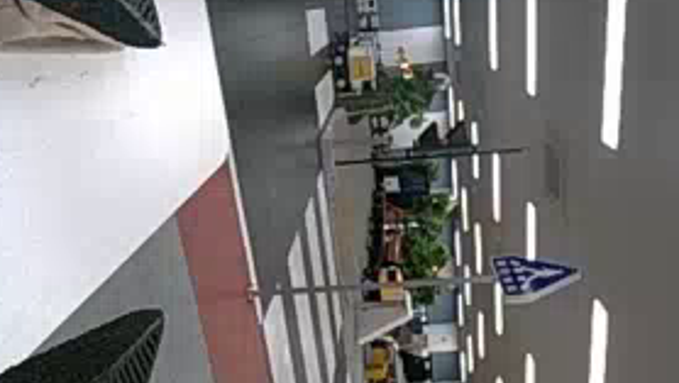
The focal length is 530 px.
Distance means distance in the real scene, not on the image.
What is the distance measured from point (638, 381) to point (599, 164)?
68.78 inches

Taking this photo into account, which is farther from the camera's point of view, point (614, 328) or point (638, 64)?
point (614, 328)

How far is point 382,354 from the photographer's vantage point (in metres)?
8.86

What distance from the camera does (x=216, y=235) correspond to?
2959 millimetres

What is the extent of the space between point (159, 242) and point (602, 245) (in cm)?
376.5

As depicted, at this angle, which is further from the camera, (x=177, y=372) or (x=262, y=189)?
(x=262, y=189)

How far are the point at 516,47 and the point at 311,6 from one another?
282.9 centimetres

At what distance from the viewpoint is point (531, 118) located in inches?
258.60

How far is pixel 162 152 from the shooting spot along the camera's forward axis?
0.49 metres

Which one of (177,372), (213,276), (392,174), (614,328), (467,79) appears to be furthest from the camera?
(392,174)

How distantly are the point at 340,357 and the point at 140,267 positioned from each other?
524.5 centimetres

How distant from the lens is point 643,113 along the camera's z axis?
349.9 centimetres

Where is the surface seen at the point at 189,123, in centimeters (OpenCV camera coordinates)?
(-15.2, -7.0, 55.0)

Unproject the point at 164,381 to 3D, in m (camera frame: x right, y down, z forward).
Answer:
(-0.707, 0.775, 2.222)

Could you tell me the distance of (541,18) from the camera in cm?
580.2

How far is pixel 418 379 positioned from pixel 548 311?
17.876 ft

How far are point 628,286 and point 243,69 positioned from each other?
3.33 metres

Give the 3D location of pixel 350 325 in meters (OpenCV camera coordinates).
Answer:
(0.170, 1.917, 7.654)

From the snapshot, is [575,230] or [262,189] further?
[575,230]

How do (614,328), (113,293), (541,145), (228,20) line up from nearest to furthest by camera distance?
(113,293)
(228,20)
(614,328)
(541,145)

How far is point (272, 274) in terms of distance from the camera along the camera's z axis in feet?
13.20

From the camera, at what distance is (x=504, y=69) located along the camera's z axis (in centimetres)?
788.9

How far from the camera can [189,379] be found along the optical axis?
246.5 cm
